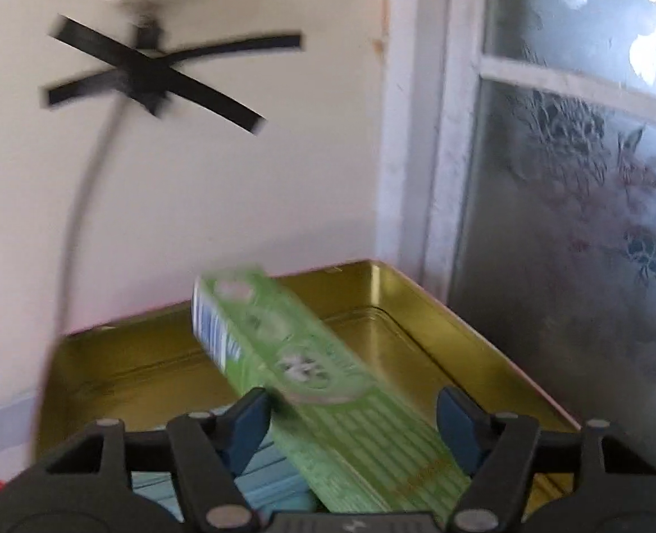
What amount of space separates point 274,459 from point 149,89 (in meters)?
0.290

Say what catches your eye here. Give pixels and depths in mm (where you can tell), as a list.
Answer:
- long green toothpaste box (306,365)
- open gold tin (127,354): 314 mm
- frosted floral window (643,219)
- cream wall (250,191): 393 mm

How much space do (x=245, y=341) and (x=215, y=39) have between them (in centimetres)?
27.4

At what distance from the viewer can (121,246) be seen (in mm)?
334

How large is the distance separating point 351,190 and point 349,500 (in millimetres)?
386

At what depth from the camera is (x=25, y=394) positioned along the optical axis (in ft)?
1.025

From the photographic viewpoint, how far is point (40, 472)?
0.063 meters

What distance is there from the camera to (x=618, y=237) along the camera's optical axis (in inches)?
12.31

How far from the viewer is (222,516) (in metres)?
0.058

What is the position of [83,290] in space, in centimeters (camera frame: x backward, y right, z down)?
(-32.5, -21.8, 1.6)

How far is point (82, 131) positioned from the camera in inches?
10.85

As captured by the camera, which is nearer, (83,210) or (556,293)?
(83,210)

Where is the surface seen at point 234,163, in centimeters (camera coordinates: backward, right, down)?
(-37.1, -8.7, -9.6)

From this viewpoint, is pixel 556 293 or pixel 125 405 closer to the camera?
pixel 125 405

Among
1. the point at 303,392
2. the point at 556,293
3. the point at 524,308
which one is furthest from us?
the point at 524,308

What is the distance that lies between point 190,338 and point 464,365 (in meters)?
0.225

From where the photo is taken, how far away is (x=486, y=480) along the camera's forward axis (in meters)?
0.066

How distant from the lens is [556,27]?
0.296 meters
